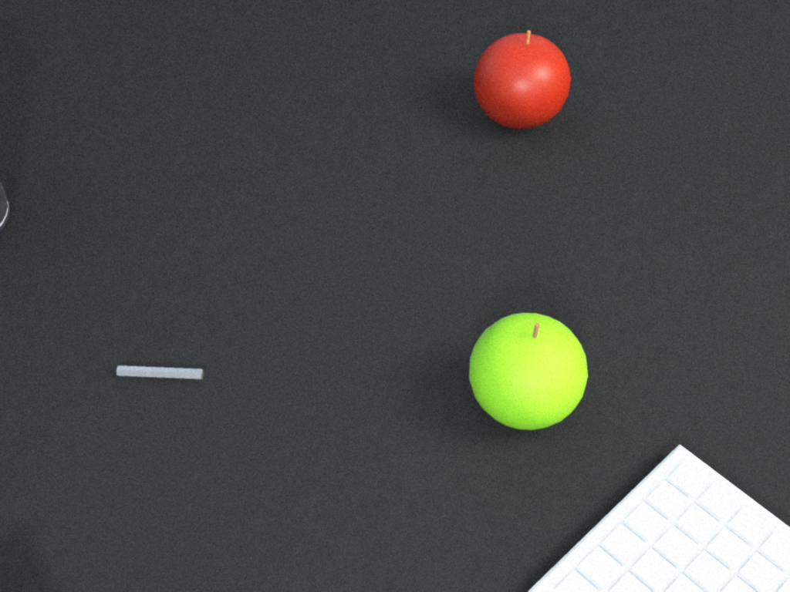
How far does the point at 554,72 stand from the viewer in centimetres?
70.5

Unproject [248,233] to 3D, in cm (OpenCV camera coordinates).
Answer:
(-10.0, -4.2, 66.6)

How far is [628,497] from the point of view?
520 mm

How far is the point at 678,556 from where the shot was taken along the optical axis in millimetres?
494

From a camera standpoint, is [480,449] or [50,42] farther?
[50,42]

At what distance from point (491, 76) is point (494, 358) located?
0.867 ft

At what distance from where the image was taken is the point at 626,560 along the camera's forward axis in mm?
492

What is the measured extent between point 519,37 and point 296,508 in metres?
0.387

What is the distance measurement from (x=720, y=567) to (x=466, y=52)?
1.580ft

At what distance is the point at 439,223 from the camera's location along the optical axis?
2.222 feet

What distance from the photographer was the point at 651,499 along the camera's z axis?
1.692ft

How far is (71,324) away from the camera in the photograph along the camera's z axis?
0.608 m

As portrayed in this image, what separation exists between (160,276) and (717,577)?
38.0 cm

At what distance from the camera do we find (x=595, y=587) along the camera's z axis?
1.590 ft

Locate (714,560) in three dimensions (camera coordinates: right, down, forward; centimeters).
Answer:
(16.1, 13.3, 49.3)

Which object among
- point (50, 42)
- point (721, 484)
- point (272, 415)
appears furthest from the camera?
point (50, 42)

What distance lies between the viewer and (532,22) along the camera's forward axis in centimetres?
84.8

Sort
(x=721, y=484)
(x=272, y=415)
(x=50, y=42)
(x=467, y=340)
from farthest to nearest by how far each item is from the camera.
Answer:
(x=50, y=42) → (x=467, y=340) → (x=272, y=415) → (x=721, y=484)

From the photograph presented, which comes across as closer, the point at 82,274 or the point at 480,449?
the point at 480,449

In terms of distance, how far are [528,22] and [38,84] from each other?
1.346 feet

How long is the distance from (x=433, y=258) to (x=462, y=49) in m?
0.247

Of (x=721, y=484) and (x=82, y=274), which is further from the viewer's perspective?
(x=82, y=274)

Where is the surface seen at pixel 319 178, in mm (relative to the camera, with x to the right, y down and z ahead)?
(-54, -85, 706)
